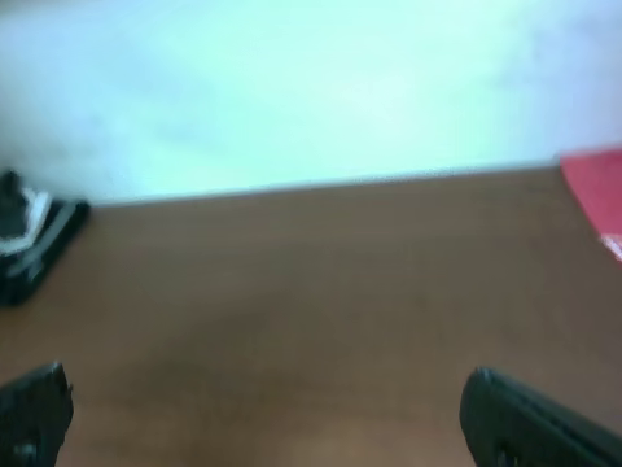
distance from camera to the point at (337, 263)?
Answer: Depth: 563 millimetres.
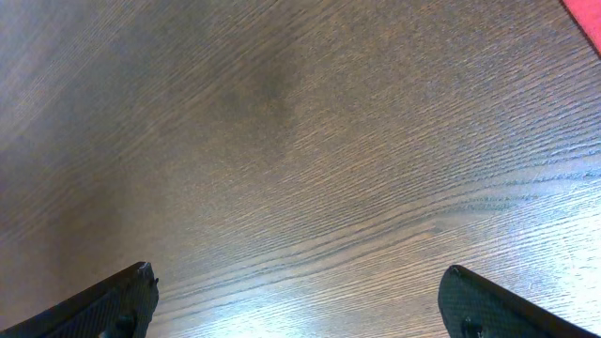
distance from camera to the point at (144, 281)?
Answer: Depth: 88 millimetres.
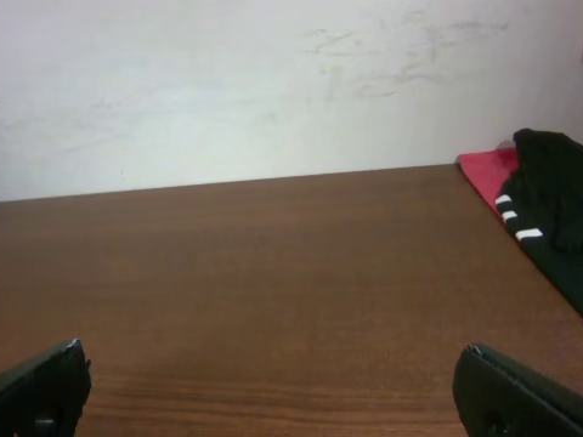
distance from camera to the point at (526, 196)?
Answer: Depth: 474 millimetres.
